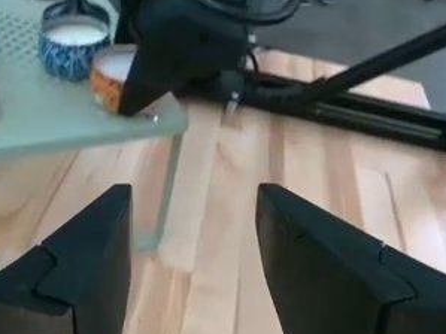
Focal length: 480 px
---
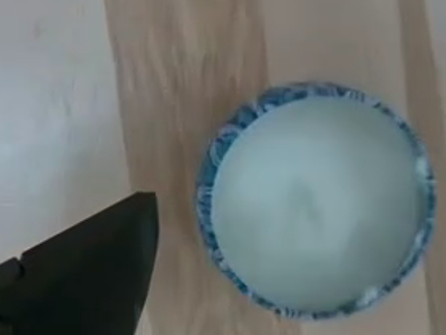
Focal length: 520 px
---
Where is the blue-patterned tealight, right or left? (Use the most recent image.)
right
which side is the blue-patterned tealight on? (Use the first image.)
left
